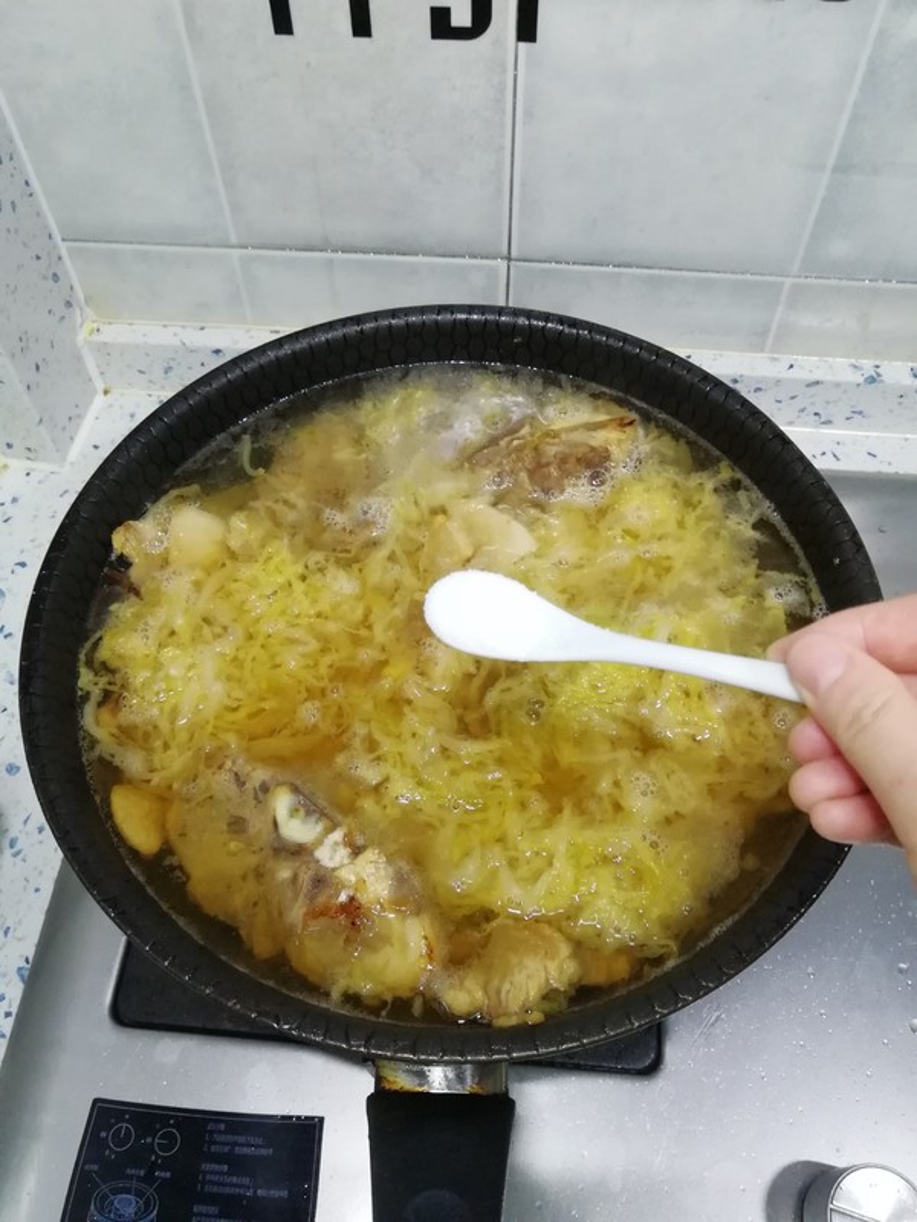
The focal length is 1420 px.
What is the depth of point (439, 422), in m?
0.55
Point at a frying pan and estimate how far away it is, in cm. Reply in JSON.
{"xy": [204, 947], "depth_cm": 43.8}
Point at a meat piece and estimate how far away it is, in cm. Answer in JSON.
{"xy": [558, 459], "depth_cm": 53.2}
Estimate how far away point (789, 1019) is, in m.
0.49
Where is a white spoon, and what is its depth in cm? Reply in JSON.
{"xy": [570, 636], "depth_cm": 45.5}
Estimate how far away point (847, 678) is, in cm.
39.1
